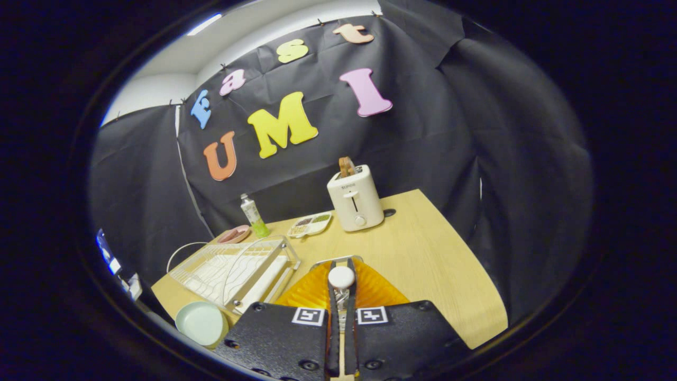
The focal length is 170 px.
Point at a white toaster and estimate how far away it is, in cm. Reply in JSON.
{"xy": [353, 194], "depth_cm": 40.0}
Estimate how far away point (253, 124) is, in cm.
71.6
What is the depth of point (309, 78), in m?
0.611
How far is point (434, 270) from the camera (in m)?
0.223
